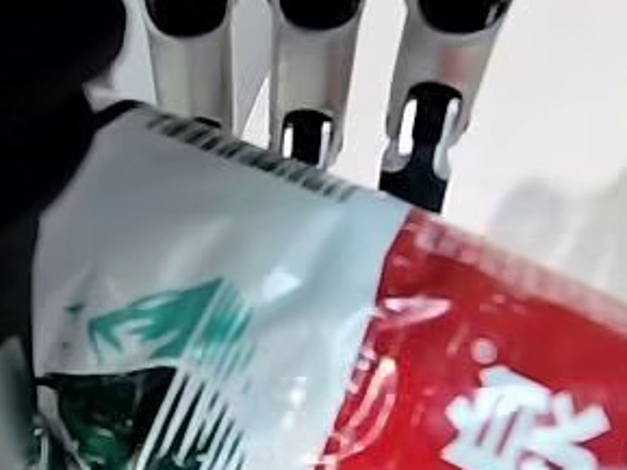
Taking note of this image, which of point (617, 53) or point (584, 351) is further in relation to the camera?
point (617, 53)

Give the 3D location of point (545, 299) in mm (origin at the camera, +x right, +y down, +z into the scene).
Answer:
(29, 9, 97)

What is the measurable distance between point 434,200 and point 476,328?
6.9 centimetres

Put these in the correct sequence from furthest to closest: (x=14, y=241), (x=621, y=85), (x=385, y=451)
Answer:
1. (x=621, y=85)
2. (x=385, y=451)
3. (x=14, y=241)

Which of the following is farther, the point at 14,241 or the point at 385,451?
the point at 385,451

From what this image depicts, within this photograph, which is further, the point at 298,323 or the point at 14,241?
the point at 298,323

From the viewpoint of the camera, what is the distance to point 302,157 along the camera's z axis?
0.154m

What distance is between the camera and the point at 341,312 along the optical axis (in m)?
0.091

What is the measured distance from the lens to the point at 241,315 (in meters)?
0.090

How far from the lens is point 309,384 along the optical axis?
0.087 meters

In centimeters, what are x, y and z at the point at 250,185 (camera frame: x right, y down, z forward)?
(-0.9, -0.7, 10.2)

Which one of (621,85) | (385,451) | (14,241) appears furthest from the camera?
(621,85)

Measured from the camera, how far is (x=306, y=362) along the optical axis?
0.088 meters

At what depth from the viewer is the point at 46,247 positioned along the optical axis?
94 millimetres

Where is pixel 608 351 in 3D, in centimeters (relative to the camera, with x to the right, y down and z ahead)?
(3.6, 1.5, 9.4)

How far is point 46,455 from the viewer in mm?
86

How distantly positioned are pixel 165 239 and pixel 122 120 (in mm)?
26

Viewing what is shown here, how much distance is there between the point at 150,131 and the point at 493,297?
56mm

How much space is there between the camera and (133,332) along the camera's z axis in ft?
0.296

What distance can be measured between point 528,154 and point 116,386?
24.2cm

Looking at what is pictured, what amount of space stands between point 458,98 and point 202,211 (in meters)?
0.061

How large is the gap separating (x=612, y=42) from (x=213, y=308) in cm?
23.7

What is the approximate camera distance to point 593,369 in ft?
0.299
